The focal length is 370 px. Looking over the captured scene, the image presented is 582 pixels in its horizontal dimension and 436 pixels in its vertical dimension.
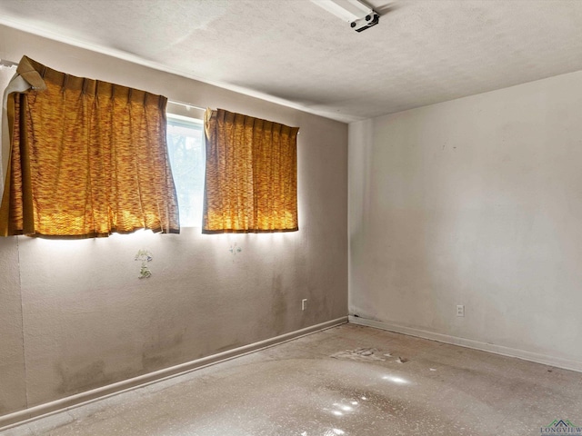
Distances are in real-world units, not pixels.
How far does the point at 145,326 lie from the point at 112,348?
0.26 meters

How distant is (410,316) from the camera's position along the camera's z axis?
13.3ft

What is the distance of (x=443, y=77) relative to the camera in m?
3.15

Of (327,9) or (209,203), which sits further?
(209,203)

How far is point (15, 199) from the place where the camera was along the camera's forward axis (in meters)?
2.20

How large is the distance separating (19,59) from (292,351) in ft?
10.0

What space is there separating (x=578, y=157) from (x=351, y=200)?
226 cm

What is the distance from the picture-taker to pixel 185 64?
2.85 m

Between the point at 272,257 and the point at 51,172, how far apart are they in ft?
6.62

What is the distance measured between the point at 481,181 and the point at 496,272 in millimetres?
876

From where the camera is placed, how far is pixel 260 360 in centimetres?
328

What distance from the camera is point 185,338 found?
3027 mm

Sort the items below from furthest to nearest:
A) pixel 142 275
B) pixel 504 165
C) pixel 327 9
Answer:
pixel 504 165 → pixel 142 275 → pixel 327 9

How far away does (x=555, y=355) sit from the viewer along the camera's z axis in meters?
3.11

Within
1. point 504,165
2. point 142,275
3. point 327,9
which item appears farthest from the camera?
point 504,165

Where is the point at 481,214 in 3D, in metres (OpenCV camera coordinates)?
(1.83, -0.03, 3.55)

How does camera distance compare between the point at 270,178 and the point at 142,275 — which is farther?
the point at 270,178

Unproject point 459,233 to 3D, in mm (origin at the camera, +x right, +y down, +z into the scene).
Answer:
(1686, 159, 3703)

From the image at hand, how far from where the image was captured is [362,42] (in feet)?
8.23

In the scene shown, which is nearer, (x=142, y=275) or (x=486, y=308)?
(x=142, y=275)

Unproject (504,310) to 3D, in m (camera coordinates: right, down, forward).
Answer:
(1.95, 0.85, 3.39)

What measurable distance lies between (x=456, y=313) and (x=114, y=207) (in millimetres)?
3270

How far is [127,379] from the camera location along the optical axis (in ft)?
8.84
